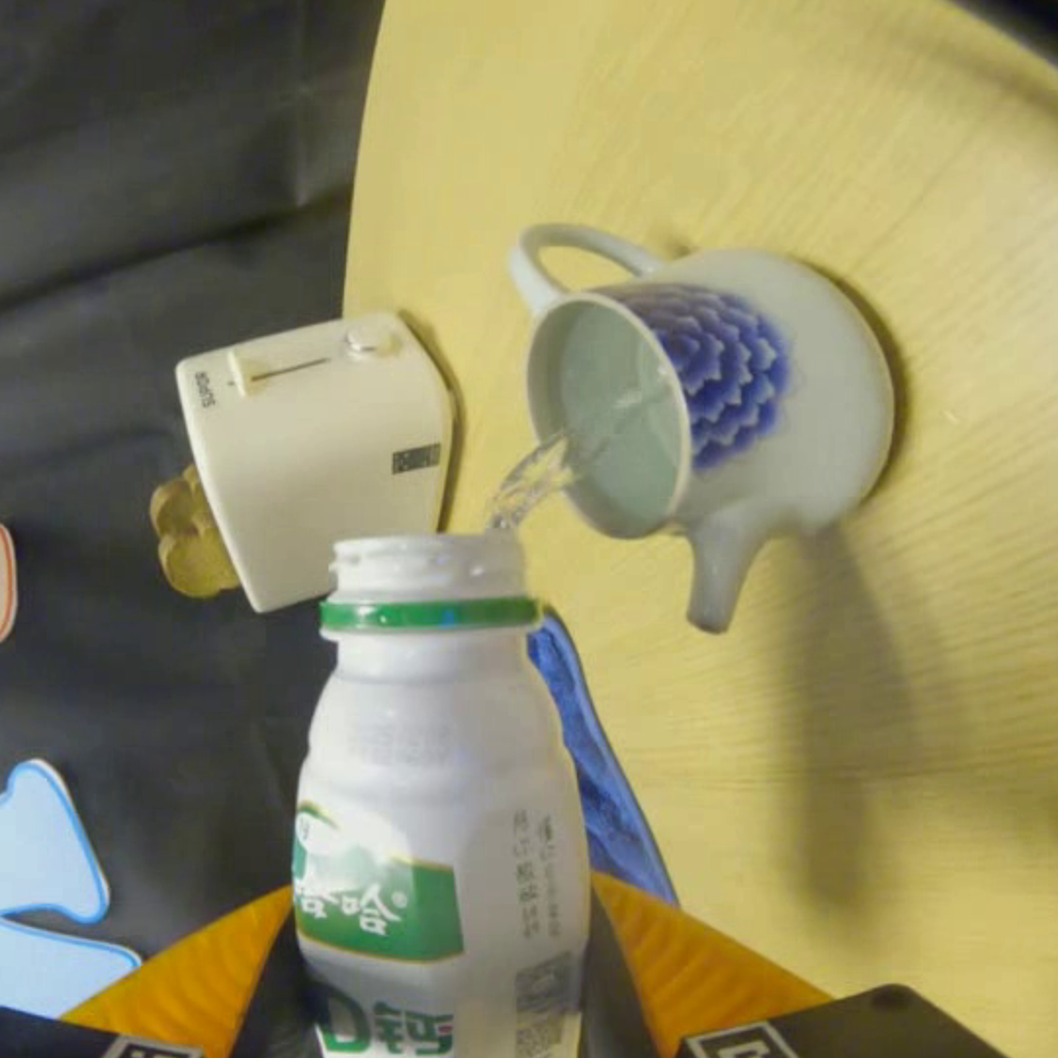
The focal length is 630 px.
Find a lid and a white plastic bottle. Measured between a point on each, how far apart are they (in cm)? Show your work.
Lid: at (427, 579), depth ≈ 9.8 cm
White plastic bottle: at (435, 824), depth ≈ 9.1 cm
Offset across the image ≈ 4.2 cm
Depth offset = 9.8 − 9.1 = 0.7 cm
Distance = √(offset across the image² + depth offset²) = √(4.2² + 0.7²) = 4.3 cm
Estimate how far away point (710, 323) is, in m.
0.115
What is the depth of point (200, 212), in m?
0.500
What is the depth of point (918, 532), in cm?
14.2
